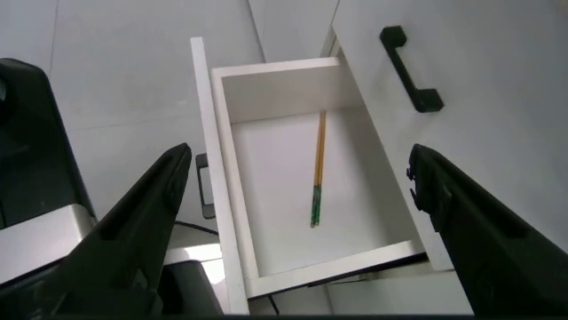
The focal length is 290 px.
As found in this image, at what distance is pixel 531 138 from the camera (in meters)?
0.193

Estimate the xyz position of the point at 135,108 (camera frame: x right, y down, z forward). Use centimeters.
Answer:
(-50.2, -18.6, 98.3)

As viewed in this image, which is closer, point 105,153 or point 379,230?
point 379,230

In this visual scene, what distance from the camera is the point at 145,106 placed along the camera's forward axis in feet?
3.238

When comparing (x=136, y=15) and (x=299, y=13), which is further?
(x=136, y=15)

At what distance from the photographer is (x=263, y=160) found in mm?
541

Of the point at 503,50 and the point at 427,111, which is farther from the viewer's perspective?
the point at 427,111

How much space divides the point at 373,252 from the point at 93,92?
107.8cm

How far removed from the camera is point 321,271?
0.336 metres

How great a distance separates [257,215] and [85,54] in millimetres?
1043

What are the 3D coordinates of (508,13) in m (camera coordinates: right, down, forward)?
(0.158, -0.102, 0.193)

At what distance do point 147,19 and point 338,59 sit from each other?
40.09 inches

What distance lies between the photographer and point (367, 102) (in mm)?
391

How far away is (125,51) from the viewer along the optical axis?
1086mm

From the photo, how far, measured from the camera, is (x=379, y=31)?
1.125 ft

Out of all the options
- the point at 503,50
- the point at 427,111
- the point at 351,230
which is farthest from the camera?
the point at 351,230

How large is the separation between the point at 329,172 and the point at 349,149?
6.4cm

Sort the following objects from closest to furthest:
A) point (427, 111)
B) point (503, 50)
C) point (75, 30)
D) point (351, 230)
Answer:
1. point (503, 50)
2. point (427, 111)
3. point (351, 230)
4. point (75, 30)

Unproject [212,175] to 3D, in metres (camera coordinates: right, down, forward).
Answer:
(-0.080, 0.016, 0.334)

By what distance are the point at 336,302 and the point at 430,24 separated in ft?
1.895

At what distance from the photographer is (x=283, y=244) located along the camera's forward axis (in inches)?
18.85

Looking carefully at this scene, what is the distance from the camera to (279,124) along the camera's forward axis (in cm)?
57.6

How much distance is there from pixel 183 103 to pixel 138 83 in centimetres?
19.6
